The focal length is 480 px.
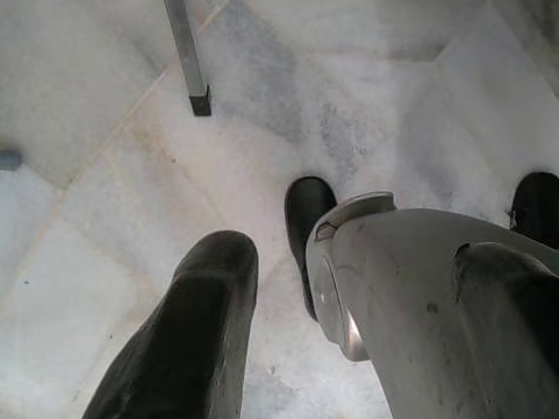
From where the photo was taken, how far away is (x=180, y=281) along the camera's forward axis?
7.6 cm

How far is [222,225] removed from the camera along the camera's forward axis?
2.064ft

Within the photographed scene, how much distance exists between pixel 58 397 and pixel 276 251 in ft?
1.174

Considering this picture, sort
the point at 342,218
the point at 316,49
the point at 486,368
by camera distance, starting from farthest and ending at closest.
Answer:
1. the point at 316,49
2. the point at 342,218
3. the point at 486,368

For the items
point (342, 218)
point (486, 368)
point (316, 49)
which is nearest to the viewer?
point (486, 368)

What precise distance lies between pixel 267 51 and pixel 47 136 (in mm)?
302

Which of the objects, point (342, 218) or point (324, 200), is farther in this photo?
point (324, 200)

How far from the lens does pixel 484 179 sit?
0.622 metres

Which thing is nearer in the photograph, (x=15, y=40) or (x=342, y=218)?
(x=342, y=218)

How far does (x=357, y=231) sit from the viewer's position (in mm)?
291

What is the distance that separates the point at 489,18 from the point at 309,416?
594mm

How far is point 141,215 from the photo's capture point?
0.630 meters

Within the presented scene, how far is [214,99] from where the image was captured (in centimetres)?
61.3

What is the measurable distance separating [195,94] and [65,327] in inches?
14.03

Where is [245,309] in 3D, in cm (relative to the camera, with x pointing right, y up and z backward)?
(-0.6, -1.9, -8.9)

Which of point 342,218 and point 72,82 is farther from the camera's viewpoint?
point 72,82

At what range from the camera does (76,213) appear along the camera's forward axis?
0.632 meters

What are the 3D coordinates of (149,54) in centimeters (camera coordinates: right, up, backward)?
(-16.4, 19.6, -60.8)

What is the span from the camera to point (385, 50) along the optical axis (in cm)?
60.6

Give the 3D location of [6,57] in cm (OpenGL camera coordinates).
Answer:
(-34.0, 19.0, -61.2)

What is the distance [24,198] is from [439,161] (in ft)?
1.790

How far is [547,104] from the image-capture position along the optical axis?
611 millimetres

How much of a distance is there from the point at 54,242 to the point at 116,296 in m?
0.106
